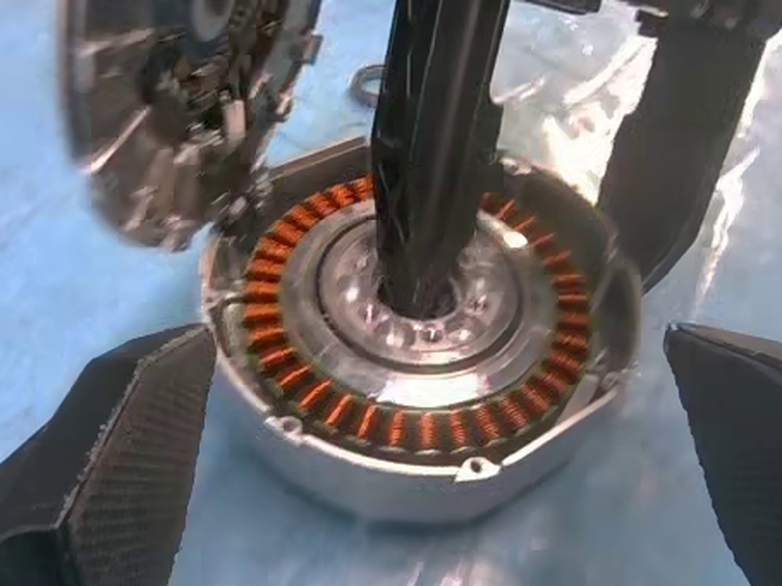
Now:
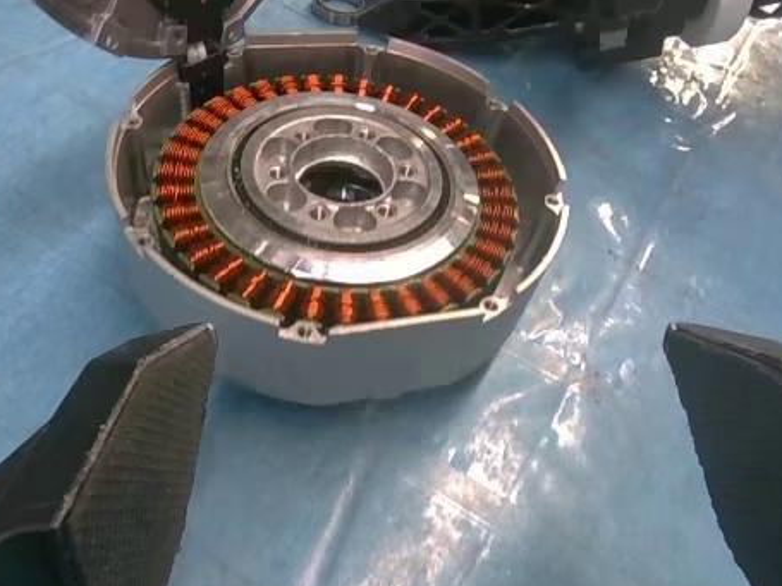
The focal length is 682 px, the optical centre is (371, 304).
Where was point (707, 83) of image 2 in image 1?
hidden
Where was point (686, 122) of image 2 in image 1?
hidden
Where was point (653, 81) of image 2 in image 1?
hidden
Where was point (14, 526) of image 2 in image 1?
on the gripper
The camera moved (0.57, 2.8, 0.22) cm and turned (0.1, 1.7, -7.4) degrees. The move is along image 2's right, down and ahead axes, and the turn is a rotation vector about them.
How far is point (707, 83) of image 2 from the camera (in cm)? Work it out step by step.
Match in image 1: hidden, so can't triangulate
Estimated depth ~ 22.7 cm
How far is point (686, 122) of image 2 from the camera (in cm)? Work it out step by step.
Match in image 1: hidden, so can't triangulate
Estimated depth ~ 21.0 cm
